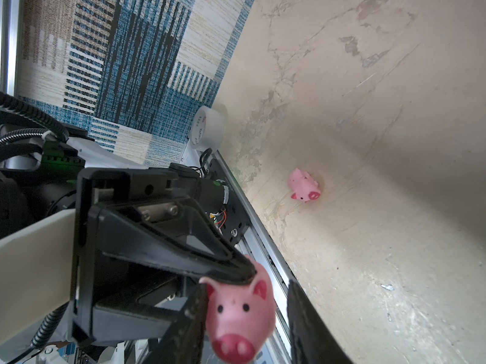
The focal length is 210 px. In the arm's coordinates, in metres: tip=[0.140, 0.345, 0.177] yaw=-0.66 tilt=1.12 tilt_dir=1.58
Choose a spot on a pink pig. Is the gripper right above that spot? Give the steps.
Pink pig: at (240, 314)
Where the gripper would land: (245, 296)
Error right in the picture ≈ 0.004 m
Error up in the picture ≈ -0.006 m
Picture right, in the arm's axes = (cos(yaw), sin(yaw)) = (cos(-0.66), sin(-0.66)) = (0.790, -0.613)
Picture up, in the arm's axes = (-sin(yaw), cos(yaw)) = (0.613, 0.790)
Move = error right × picture right + error up × picture up = 0.004 × (0.790, -0.613) + (-0.006) × (0.613, 0.790) = (-0.001, -0.007) m
Target = tip + move = (0.140, 0.345) + (-0.001, -0.007) = (0.139, 0.338) m
Length of the move = √((-0.001)² + (-0.007)²) = 0.007 m
Lined up (within 0.02 m)? 0.007 < 0.02, so yes
